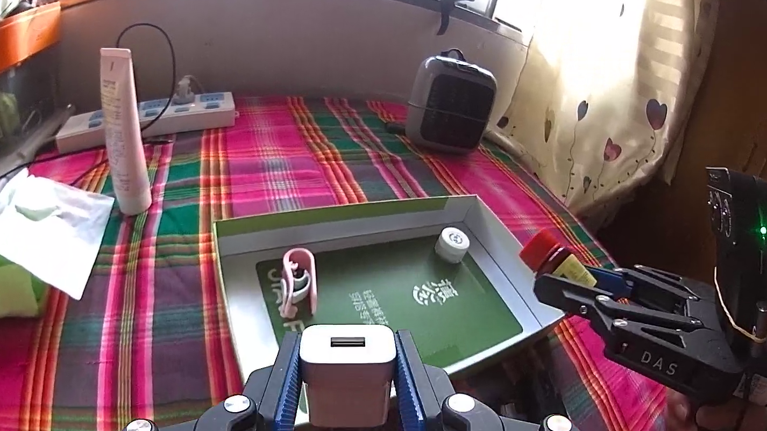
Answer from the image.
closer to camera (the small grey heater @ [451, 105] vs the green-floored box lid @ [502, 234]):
the green-floored box lid
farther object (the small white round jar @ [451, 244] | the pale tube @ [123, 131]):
the small white round jar
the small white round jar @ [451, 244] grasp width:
0.03 m
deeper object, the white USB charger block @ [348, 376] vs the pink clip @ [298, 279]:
the pink clip
